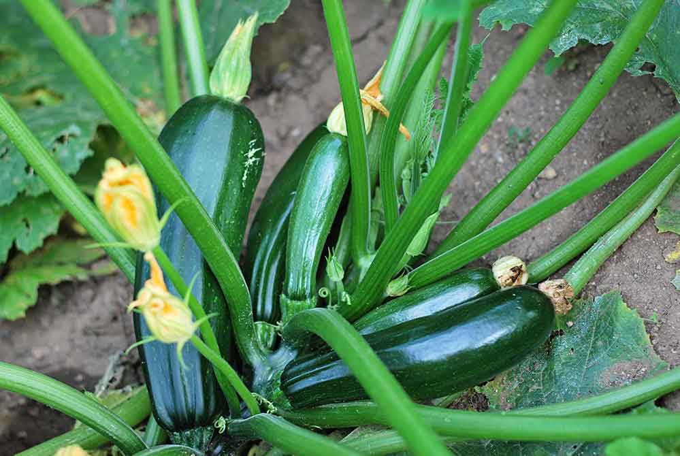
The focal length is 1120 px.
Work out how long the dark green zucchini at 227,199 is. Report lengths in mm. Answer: 245 mm.
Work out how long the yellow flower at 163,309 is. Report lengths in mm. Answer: 53 mm.
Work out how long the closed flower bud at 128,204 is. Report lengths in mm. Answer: 51 mm.
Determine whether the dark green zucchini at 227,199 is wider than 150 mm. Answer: No.
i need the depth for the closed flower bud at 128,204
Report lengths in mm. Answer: 565 mm.
